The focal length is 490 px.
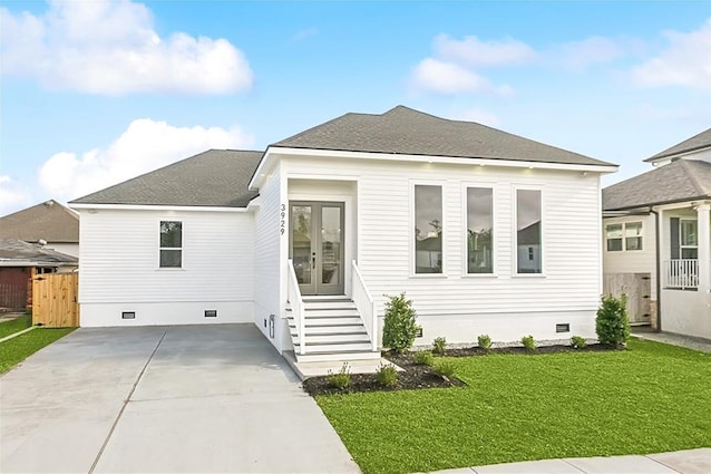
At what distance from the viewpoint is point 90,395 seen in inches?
269

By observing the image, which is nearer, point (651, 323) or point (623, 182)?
point (651, 323)

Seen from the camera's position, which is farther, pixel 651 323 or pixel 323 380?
pixel 651 323

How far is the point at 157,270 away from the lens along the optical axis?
14.6 m

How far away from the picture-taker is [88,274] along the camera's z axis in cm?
1420

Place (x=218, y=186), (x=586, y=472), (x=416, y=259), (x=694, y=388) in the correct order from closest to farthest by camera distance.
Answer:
(x=586, y=472) < (x=694, y=388) < (x=416, y=259) < (x=218, y=186)

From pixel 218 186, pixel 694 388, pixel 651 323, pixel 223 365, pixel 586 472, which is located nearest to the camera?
pixel 586 472

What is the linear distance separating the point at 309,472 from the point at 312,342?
4.65 metres

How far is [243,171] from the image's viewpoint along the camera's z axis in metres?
17.6

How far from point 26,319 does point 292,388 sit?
13514 millimetres

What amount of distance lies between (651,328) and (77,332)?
50.4ft

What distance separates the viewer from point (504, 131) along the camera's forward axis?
1354cm

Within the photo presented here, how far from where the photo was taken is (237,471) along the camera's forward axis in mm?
4327

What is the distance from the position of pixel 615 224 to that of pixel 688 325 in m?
3.73

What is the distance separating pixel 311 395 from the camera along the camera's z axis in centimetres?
675

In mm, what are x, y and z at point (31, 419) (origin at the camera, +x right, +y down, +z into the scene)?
(-3760, 2122, 5748)

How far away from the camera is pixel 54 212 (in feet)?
90.9

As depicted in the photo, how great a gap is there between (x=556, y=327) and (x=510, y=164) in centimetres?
386

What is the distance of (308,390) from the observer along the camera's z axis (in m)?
6.95

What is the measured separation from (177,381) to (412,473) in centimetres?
461

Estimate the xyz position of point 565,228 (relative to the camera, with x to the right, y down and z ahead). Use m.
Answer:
(4.86, -0.21, 11.45)

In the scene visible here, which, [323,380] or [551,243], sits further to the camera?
[551,243]

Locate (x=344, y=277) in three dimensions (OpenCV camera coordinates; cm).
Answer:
(-24, 89, 1098)
